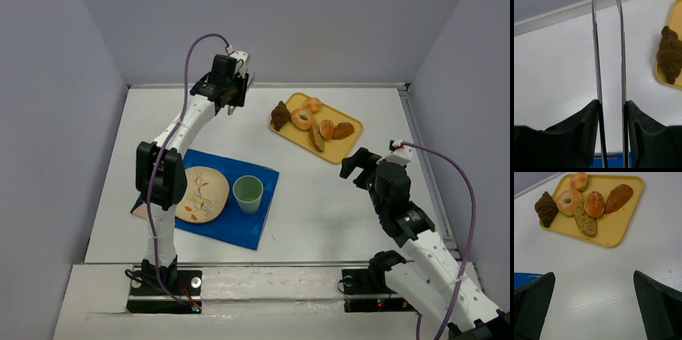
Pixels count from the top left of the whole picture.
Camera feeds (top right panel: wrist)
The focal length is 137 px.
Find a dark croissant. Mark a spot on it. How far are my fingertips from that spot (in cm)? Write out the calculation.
Where the fingertips would meet: pixel (613, 100), depth ≈ 14.9 cm
Dark croissant: pixel (672, 55), depth ≈ 27.4 cm
Forward = object depth - fingertip depth = 27.4 - 14.9 = 12.5 cm
Right of the fingertips ≈ 11.5 cm
Down from the fingertips ≈ -7.8 cm
Total distance = sqrt(forward^2 + right^2 + down^2) = sqrt(12.5^2 + 11.5^2 + (-7.8)^2) = 18.7 cm
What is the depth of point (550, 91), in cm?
32.0
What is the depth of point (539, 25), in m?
0.329
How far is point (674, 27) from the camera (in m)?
0.325
